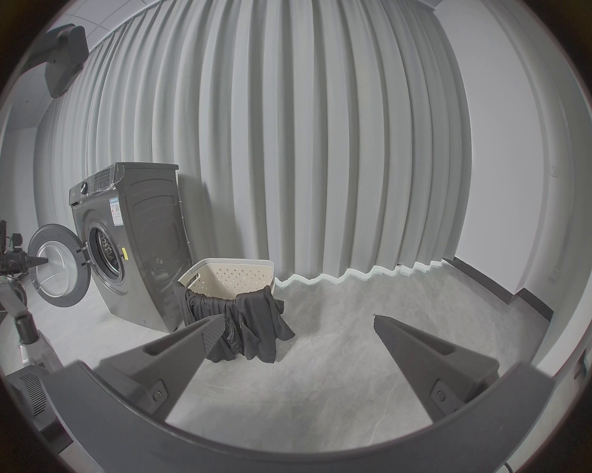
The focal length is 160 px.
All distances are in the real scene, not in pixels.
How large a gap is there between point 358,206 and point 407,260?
2.201ft

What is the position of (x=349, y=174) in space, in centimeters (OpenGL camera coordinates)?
(32.6, 37.9, -91.7)

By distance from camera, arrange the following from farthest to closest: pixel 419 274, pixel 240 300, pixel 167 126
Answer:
pixel 419 274, pixel 167 126, pixel 240 300

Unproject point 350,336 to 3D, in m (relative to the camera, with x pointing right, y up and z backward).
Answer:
(0.273, -0.498, -0.697)

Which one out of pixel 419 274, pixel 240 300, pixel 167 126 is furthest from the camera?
pixel 419 274

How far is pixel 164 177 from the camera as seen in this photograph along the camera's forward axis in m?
0.653

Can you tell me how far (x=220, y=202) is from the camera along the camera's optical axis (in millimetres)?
963

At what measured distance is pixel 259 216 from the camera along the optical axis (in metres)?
1.016

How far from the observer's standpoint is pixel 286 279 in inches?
45.81

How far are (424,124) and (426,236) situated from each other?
0.890 m

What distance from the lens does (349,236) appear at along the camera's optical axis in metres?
1.104

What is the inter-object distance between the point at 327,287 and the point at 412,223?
827 millimetres

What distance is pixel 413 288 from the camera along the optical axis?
3.244 ft

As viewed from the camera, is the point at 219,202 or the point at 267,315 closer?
the point at 267,315

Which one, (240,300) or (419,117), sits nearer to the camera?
(240,300)

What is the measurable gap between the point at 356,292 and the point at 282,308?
0.652 m

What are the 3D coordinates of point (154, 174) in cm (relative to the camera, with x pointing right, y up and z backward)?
(-67.2, 29.4, -57.7)

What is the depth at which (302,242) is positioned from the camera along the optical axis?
1.089 meters

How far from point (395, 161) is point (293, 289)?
114.4 centimetres

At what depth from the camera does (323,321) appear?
0.810m

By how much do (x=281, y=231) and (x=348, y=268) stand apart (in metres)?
0.624

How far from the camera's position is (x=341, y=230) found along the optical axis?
104.7 cm
